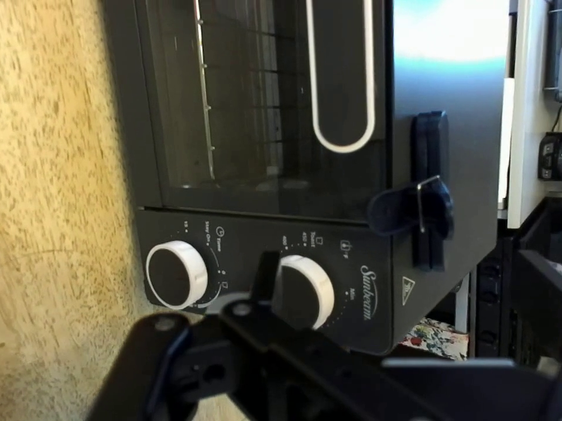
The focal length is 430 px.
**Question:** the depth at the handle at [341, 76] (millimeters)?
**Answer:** 164 mm.

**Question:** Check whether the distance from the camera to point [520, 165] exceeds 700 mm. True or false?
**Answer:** True.

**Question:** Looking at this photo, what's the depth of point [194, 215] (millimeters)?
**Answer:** 273 mm.

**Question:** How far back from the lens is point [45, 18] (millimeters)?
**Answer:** 277 mm.

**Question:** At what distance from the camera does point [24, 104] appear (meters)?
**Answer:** 0.272 m.

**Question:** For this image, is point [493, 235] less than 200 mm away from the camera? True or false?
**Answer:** False.

